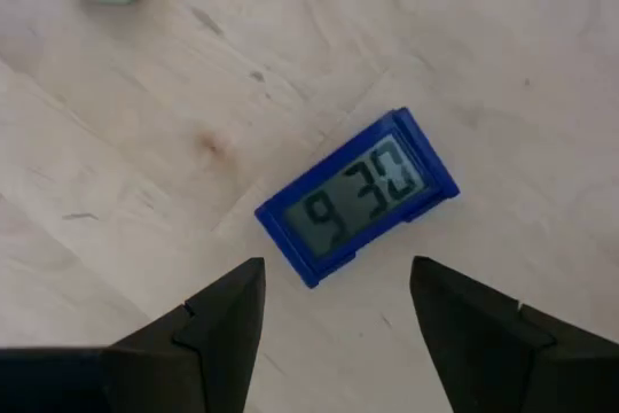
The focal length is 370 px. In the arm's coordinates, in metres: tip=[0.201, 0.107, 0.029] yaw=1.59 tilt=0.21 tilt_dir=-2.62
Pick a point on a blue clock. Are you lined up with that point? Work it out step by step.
Blue clock: at (358, 212)
Where the gripper would land: (338, 239)
Error right in the picture ≈ 0.006 m
Error up in the picture ≈ 0.010 m
Picture right, in the arm's axes = (cos(yaw), sin(yaw)) = (cos(1.59), sin(1.59)) = (-0.019, 1.000)
Picture up, in the arm's axes = (-sin(yaw), cos(yaw)) = (-1.000, -0.019)
Move = error right × picture right + error up × picture up = 0.006 × (-0.019, 1.000) + 0.010 × (-1.000, -0.019) = (-0.010, 0.006) m
New position = tip + move = (0.201, 0.107) + (-0.010, 0.006) = (0.191, 0.113) m
Distance to move = √((-0.010)² + 0.006²) = 0.012 m
Lined up (within 0.02 m)? 0.012 < 0.02, so yes
